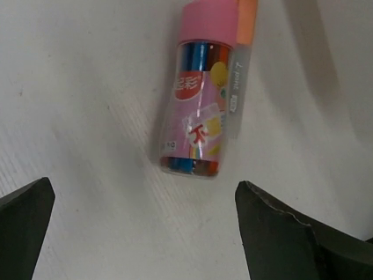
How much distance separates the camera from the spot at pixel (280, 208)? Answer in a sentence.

The range from the camera to the spot at pixel (280, 208) is 11 centimetres.

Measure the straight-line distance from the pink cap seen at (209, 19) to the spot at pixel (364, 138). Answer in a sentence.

The direct distance between the pink cap seen at (209, 19) and the spot at pixel (364, 138) works out to 13 centimetres.

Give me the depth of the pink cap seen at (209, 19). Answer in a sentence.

The pink cap seen at (209, 19) has a depth from the camera of 23 centimetres.

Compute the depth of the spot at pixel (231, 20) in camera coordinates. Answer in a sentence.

The spot at pixel (231, 20) is at a depth of 24 centimetres.

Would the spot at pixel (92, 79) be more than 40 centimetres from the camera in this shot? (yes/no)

no

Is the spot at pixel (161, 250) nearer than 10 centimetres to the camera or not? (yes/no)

no

